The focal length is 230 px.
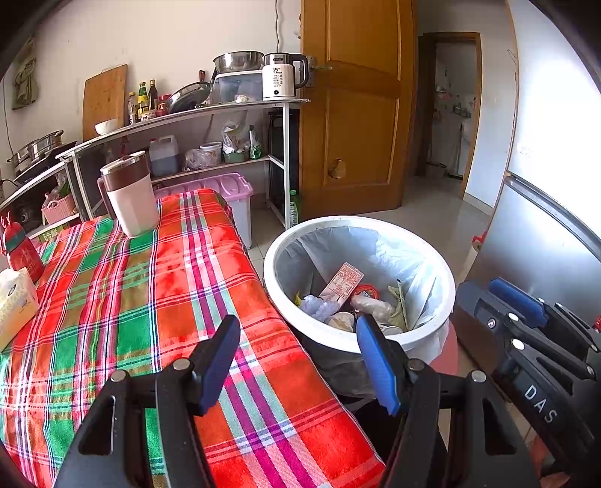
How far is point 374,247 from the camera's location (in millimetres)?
368

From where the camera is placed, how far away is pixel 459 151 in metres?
2.643

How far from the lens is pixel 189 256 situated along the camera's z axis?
0.283 metres

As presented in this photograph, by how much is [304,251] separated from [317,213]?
106.3 centimetres

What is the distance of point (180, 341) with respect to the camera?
182mm

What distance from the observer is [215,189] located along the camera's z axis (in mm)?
1011

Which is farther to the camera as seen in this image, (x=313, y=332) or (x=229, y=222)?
(x=229, y=222)

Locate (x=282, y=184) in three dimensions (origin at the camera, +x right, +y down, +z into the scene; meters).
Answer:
(-0.083, -0.412, 1.255)

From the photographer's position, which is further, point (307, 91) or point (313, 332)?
point (307, 91)

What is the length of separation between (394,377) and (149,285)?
10.65 inches

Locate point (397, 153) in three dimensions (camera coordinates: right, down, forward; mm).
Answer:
(668, -695, 1322)

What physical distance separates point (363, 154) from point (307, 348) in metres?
1.317

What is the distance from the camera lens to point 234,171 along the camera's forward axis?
1314 mm

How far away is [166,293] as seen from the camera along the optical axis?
8.95 inches

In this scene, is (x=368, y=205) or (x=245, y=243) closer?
(x=245, y=243)

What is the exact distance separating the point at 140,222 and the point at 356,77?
125.6cm

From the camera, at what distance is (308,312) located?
8.98 inches
